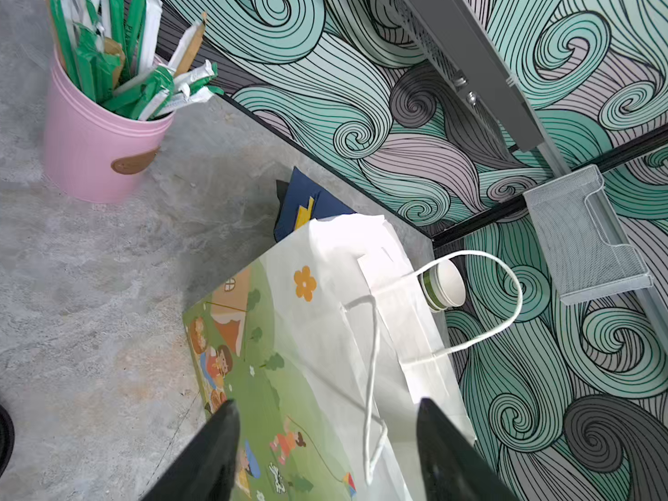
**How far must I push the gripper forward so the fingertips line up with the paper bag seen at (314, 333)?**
Around 0.116m to go.

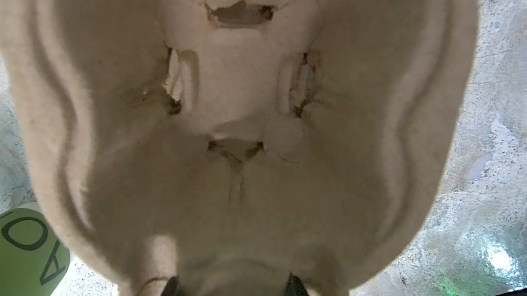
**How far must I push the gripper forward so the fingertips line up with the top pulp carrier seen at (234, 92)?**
Around 0.052m to go.

